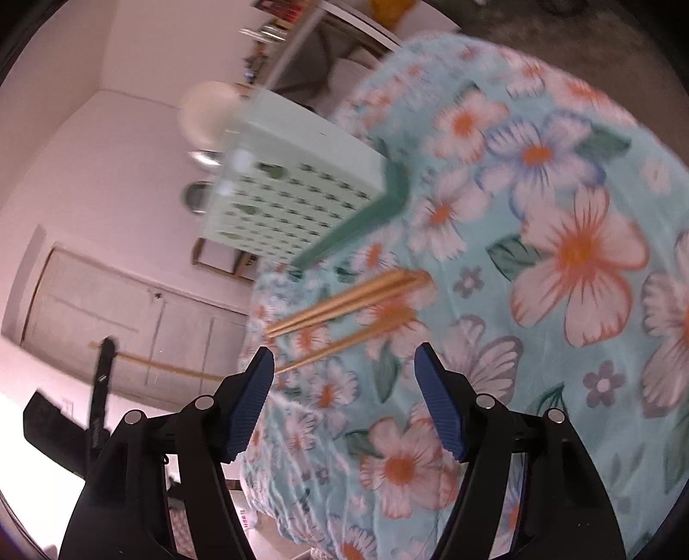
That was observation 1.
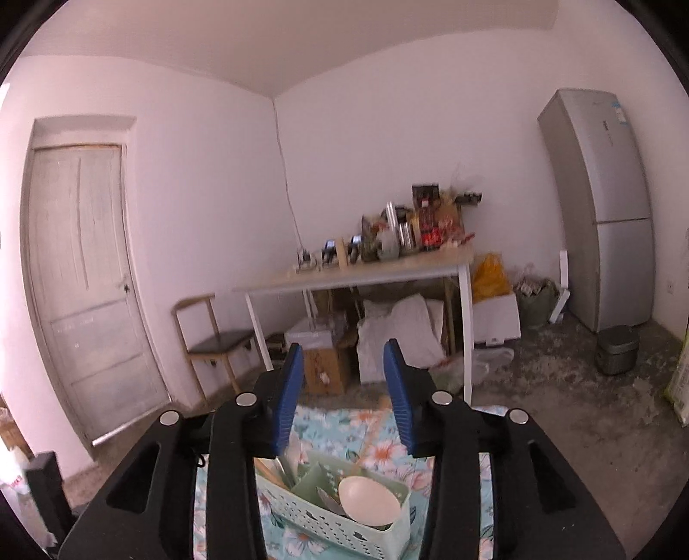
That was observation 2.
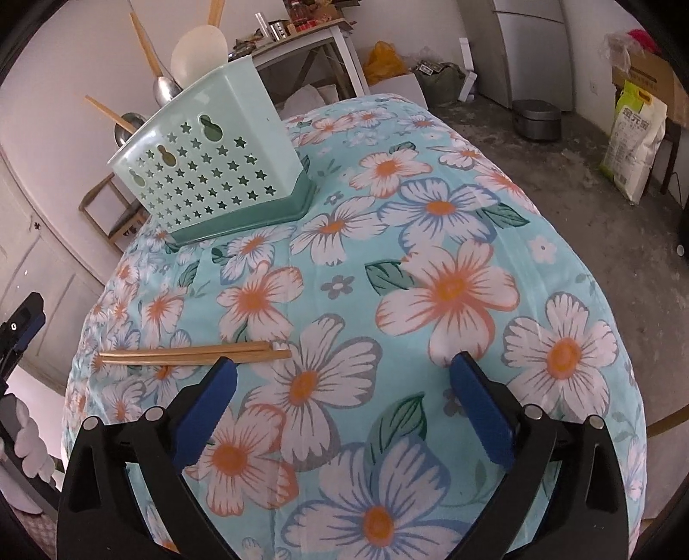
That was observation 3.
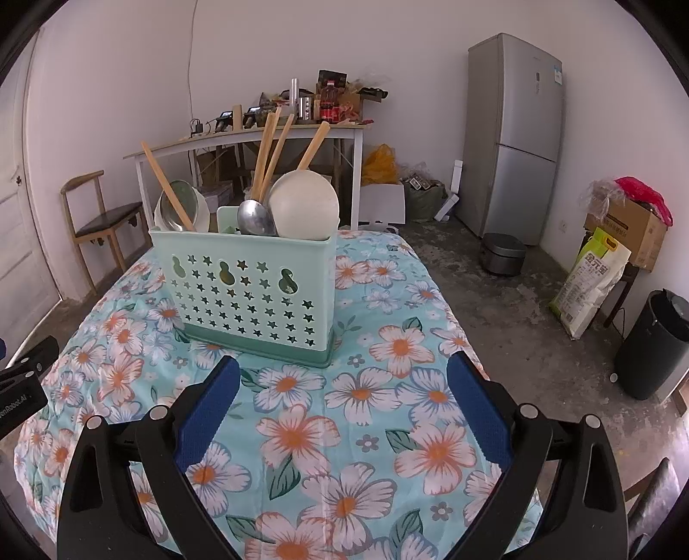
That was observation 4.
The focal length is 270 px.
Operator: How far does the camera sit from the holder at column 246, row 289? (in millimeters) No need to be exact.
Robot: 221 mm
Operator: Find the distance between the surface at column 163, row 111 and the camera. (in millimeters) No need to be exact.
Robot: 1491 mm
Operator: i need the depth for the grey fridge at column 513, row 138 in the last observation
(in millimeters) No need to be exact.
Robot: 1303 mm
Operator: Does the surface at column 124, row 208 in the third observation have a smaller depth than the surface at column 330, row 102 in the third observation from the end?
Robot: yes
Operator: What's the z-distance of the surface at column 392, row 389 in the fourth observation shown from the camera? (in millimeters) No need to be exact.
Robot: 229 mm
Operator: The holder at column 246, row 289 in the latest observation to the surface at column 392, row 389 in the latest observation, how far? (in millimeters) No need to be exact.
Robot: 160 mm
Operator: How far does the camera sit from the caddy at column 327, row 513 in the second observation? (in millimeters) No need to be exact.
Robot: 168 mm
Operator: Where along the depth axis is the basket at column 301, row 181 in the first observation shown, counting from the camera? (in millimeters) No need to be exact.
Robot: 185 mm
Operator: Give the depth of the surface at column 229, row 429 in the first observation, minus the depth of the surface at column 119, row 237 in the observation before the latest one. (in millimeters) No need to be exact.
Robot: -1039 mm
